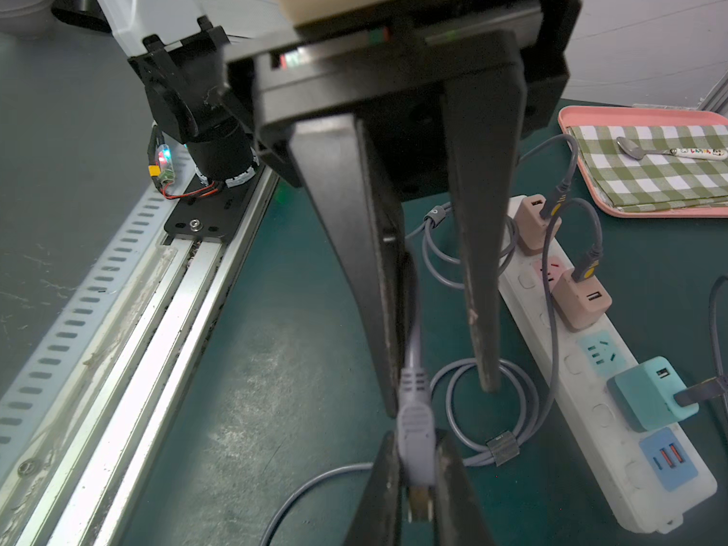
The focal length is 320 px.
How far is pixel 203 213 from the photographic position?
39.1cm

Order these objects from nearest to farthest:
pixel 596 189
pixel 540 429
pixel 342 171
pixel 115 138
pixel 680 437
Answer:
1. pixel 342 171
2. pixel 680 437
3. pixel 540 429
4. pixel 596 189
5. pixel 115 138

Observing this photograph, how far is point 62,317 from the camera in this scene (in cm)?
34.5

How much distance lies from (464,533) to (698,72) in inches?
31.44

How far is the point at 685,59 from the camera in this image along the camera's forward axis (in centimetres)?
47.0

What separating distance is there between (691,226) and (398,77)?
0.538 m

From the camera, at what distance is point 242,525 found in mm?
254

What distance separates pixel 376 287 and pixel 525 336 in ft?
0.871

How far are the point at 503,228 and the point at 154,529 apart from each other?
1.019 feet

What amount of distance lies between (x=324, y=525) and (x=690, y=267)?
488mm

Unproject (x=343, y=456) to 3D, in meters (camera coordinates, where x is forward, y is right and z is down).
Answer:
(0.271, -0.014, 0.139)

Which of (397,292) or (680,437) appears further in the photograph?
(680,437)

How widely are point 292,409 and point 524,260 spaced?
26.3cm

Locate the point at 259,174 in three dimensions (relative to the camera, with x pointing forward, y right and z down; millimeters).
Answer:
(424, -124, -115)

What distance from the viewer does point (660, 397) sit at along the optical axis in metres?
0.204

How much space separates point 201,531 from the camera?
255 millimetres

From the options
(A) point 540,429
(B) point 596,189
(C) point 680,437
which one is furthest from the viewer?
(B) point 596,189

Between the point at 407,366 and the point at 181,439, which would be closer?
the point at 407,366

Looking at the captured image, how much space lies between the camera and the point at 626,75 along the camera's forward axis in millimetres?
509

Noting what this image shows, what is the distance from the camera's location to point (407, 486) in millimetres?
85

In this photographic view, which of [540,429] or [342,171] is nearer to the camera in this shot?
[342,171]

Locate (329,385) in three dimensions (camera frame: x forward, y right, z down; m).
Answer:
(0.301, -0.028, 0.094)

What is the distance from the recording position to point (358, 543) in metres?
0.060
